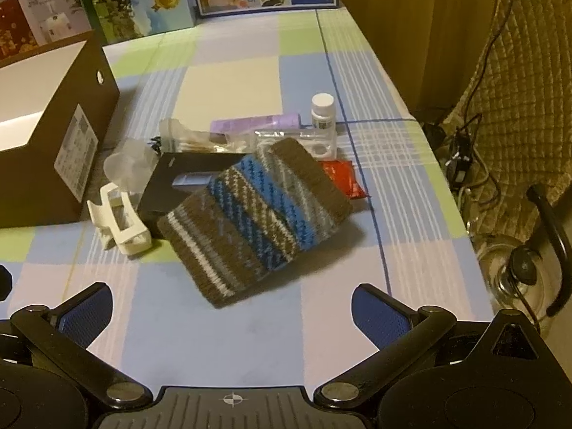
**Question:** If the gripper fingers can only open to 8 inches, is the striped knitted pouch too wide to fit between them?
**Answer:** no

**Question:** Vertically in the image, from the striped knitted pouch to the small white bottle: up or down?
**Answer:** up

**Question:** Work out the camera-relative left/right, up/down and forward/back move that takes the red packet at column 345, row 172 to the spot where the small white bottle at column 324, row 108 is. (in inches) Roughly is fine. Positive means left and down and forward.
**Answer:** +0, -3, +2

